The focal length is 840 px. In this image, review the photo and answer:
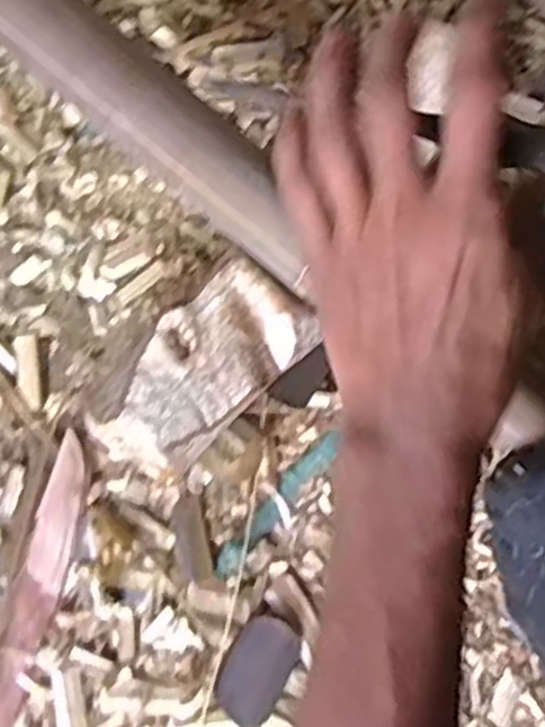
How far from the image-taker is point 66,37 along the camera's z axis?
0.452m

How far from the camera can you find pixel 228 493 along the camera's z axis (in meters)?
0.567

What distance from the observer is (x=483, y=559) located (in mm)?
550

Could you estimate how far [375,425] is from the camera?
0.334 m

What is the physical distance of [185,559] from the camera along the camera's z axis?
22.05 inches

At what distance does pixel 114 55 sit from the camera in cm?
45.6

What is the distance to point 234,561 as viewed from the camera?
1.833 ft

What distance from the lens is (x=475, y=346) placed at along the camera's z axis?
325 millimetres

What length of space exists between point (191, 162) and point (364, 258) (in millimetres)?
171

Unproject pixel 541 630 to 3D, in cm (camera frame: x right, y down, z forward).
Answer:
(15.5, 15.0, 51.4)

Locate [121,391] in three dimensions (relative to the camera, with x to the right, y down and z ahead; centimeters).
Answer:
(-9.0, 1.4, 51.3)

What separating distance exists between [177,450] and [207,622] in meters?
0.115

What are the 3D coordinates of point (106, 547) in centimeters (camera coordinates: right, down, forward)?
(-10.3, 11.1, 55.7)

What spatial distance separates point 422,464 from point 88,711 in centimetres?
33.4

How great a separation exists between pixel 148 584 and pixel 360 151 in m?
0.336

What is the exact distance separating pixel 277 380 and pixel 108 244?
0.487 feet

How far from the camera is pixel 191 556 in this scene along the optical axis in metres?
0.560
